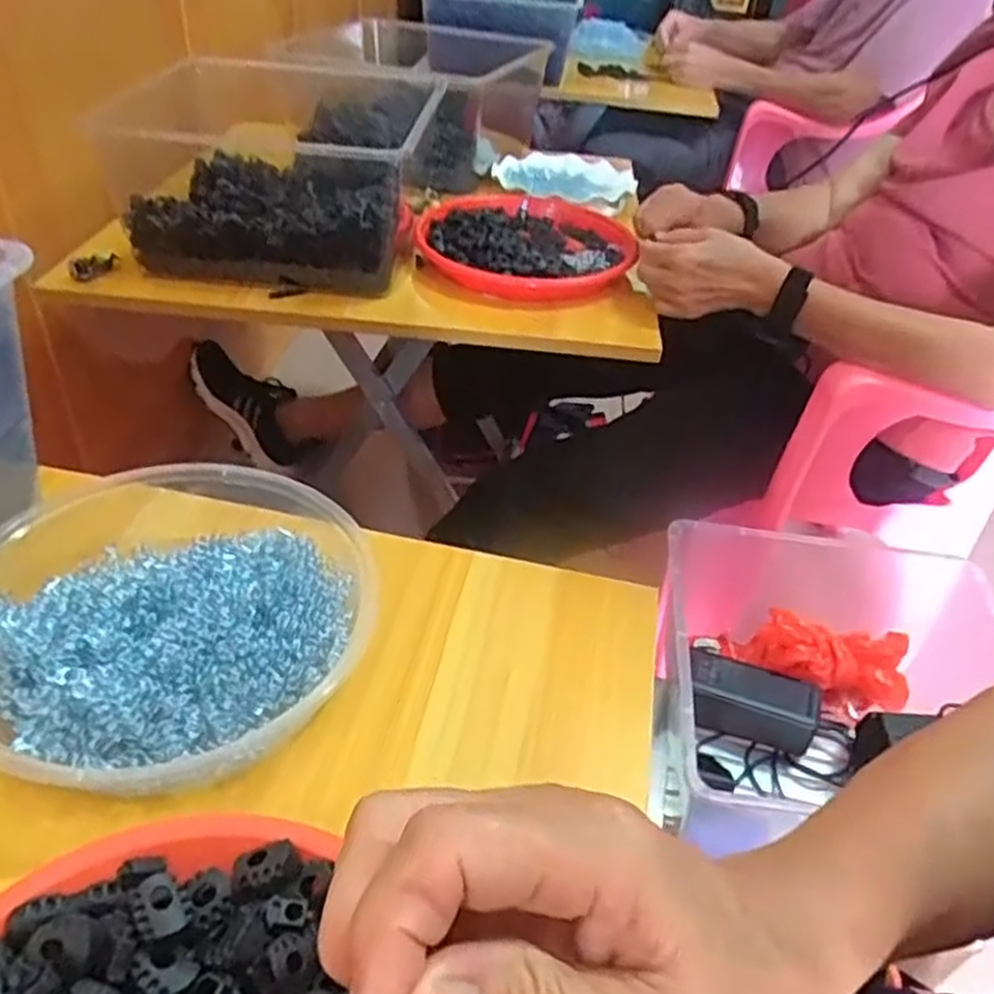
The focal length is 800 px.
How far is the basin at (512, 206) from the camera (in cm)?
88.0
